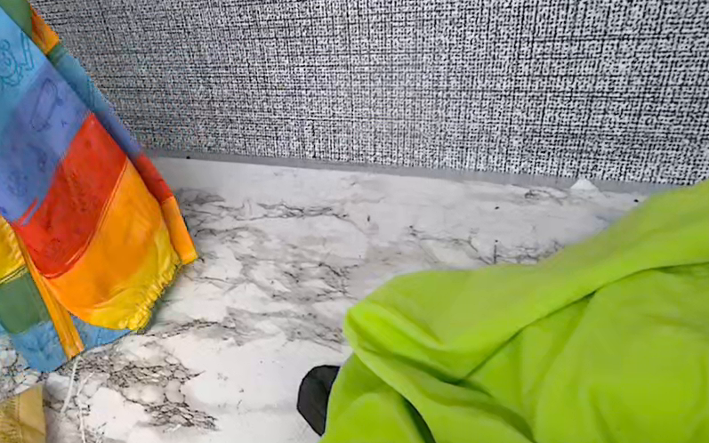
**Question:** State how much farther from the camera point (609, 194) is than point (149, 312). Answer in a sentence.
**Answer:** The front-to-back separation from point (149, 312) back to point (609, 194) is 8.2 cm.

**Question:** What's the depth to point (219, 150)? Answer in a sentence.
**Answer:** The range from the camera to point (219, 150) is 77.1 cm.

**Question:** What's the depth of point (203, 382) in this frame? Answer in a sentence.
**Answer:** The depth at point (203, 382) is 49.5 cm.

**Question:** Roughly how far is point (122, 74) from point (609, 194) in the actual scene? Answer in a sentence.
**Answer:** Going straight from point (122, 74) to point (609, 194) covers 55.4 cm.

